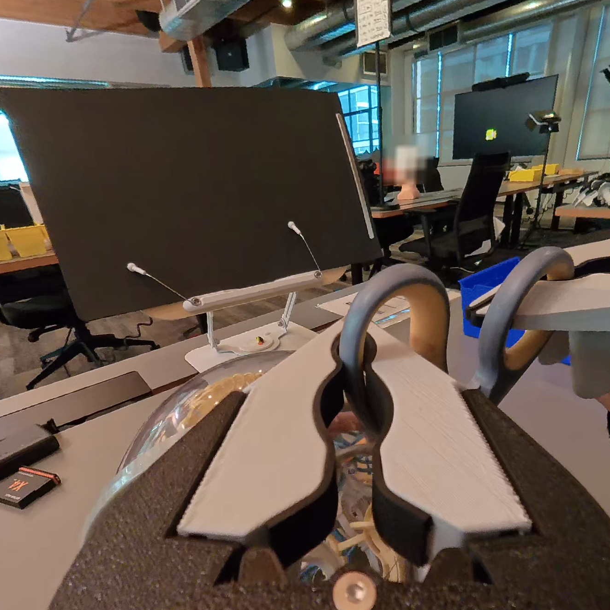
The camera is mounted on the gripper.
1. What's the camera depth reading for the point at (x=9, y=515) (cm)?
40.2 centimeters.
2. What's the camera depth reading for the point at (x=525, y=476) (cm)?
6.3 centimeters.
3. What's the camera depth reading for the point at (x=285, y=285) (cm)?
59.4 centimeters.
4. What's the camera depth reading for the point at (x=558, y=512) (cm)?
5.6 centimeters.
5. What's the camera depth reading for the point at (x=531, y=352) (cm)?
14.9 centimeters.
